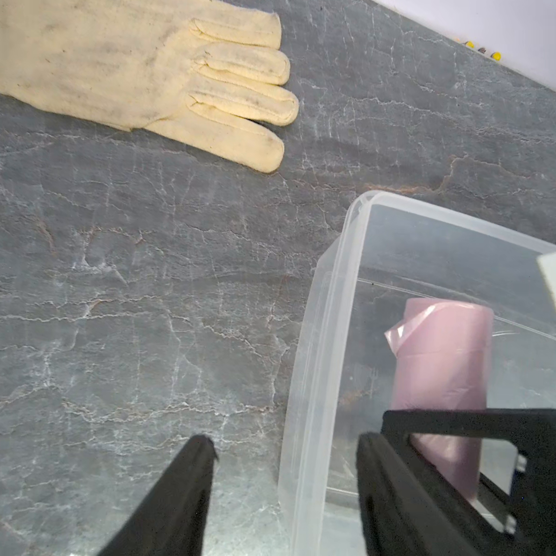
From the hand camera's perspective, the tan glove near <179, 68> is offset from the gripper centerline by 11.3 cm up.
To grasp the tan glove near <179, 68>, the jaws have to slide left.
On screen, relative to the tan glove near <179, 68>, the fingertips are lower.
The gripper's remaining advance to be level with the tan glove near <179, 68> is 22.3 cm.
